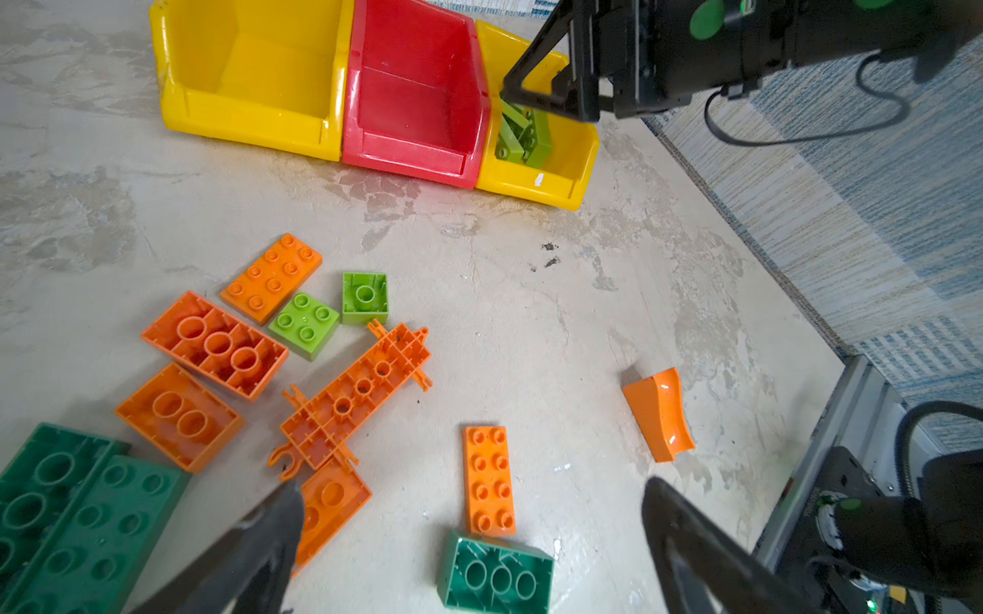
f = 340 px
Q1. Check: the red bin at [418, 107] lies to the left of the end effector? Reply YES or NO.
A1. YES

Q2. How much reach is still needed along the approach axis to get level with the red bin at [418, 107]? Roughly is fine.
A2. Looks like 38 centimeters.

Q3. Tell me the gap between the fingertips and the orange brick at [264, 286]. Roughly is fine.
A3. 21 centimeters, roughly.

